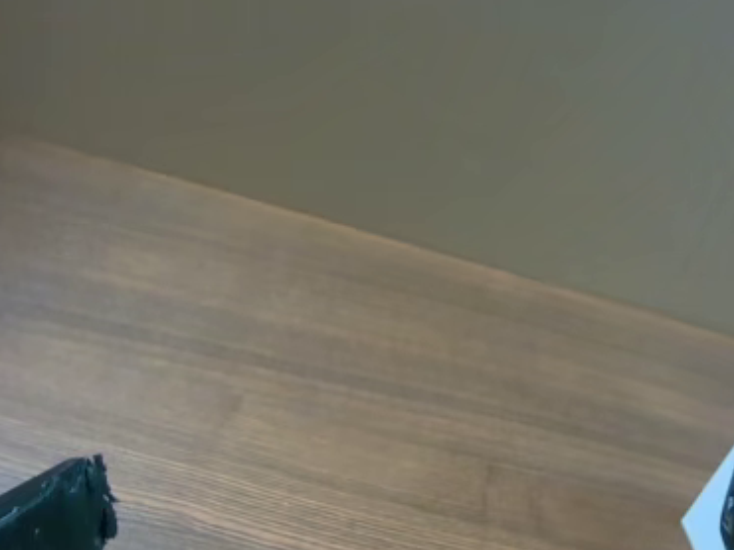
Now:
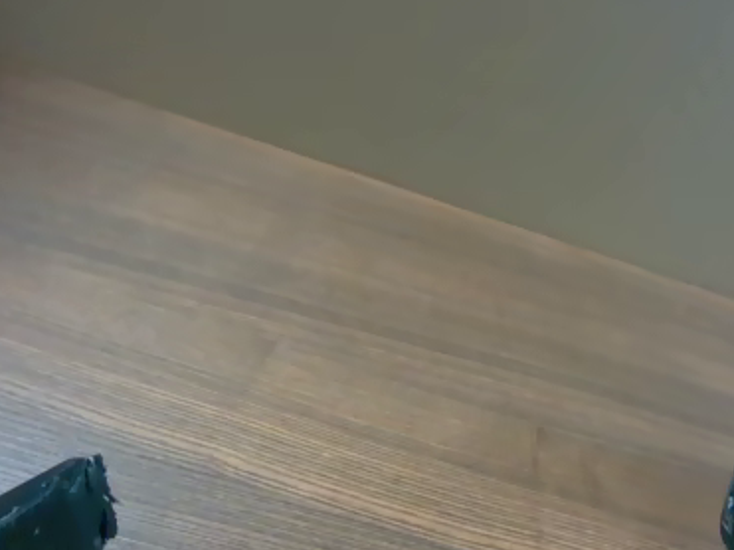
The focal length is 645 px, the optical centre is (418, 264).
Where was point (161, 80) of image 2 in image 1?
[129, 137]
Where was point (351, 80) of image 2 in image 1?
[310, 132]
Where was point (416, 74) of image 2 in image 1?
[372, 125]
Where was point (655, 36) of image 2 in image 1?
[593, 85]
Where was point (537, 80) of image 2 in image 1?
[485, 127]
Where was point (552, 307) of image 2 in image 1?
[506, 344]
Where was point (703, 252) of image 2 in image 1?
[651, 280]
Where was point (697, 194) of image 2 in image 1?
[641, 227]
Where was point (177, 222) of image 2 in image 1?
[147, 282]
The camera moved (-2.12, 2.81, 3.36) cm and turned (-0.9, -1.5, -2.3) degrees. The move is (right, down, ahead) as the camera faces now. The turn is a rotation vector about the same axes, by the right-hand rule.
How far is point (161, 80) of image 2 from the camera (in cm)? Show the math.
Same point in image 1: (129, 137)
Lens distortion: small
With the camera's turn undone = (129, 137) rotated by (0.9, 1.5, 2.3) degrees = (154, 117)
Shift in y = 117 - 80 = 37 px
Pixels from centre = 117 - 264 = -147 px
Depth = (focal length · move down - pixels from centre · move ahead) / shift = (645 · 2.81 - (-147) · 3.36) / 37 = (1812.45 - (-493.92)) / 37 = 2306.37 / 37 = 62.3 cm
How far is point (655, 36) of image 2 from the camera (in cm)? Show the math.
Same point in image 1: (593, 85)
Lens distortion: small
With the camera's turn undone = (593, 85) rotated by (0.9, 1.5, 2.3) degrees = (619, 80)
Shift in y = 80 - 36 = 44 px
Pixels from centre = 80 - 264 = -184 px
Depth = (focal length · move down - pixels from centre · move ahead) / shift = (645 · 2.81 - (-184) · 3.36) / 44 = (1812.45 - (-618.24)) / 44 = 2430.69 / 44 = 55.2 cm
